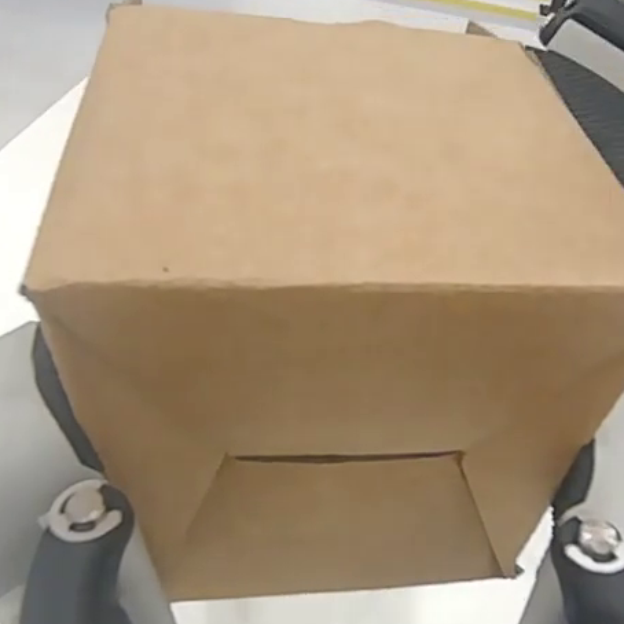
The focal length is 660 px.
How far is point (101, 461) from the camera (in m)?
0.096
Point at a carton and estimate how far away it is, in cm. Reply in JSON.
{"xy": [341, 296], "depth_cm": 7.5}
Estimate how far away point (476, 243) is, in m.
0.082
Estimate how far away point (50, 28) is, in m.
2.172
